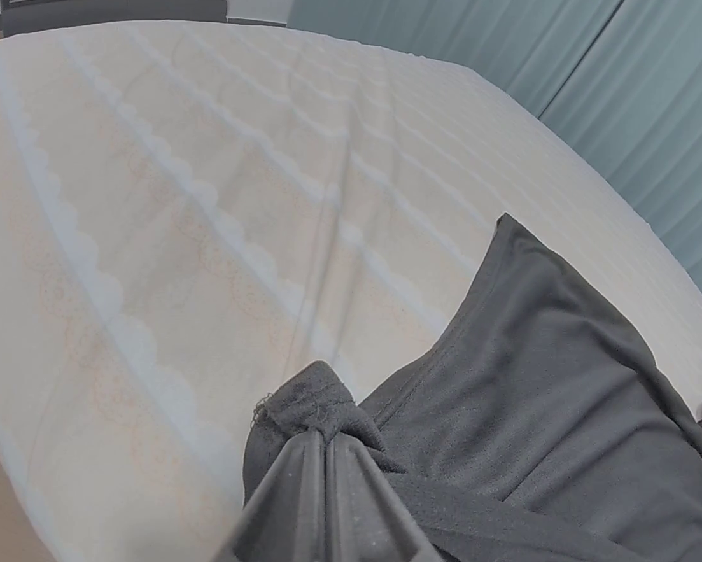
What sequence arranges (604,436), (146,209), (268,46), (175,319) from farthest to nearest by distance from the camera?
(268,46), (604,436), (146,209), (175,319)

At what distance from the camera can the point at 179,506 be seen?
0.097 metres

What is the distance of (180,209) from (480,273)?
8.55 inches

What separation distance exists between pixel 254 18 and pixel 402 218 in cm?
220.0

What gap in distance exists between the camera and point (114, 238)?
0.143 m

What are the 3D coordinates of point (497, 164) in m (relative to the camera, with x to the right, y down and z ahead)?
(0.214, -0.167, 0.445)

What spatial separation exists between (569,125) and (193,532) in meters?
1.703

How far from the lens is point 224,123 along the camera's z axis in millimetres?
236

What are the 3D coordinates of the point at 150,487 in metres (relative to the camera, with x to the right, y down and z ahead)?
(-0.072, 0.077, 0.096)

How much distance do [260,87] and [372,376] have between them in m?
0.297

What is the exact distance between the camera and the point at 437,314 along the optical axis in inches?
8.22

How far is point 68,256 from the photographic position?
12.7 cm

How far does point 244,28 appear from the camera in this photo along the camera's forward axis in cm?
41.2

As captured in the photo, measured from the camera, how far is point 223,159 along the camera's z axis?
0.686 feet

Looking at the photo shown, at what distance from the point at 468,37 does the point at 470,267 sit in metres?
1.604

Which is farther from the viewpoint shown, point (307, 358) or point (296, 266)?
point (296, 266)

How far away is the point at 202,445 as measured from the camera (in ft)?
0.370

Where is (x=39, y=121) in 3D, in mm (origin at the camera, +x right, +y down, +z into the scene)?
(-218, -112, 158)

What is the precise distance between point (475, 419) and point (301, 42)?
0.568 metres

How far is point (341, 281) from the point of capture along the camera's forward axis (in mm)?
190

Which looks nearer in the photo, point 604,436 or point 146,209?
point 146,209

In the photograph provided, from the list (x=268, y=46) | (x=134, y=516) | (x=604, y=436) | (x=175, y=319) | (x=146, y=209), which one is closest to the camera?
(x=134, y=516)

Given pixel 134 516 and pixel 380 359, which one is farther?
pixel 380 359
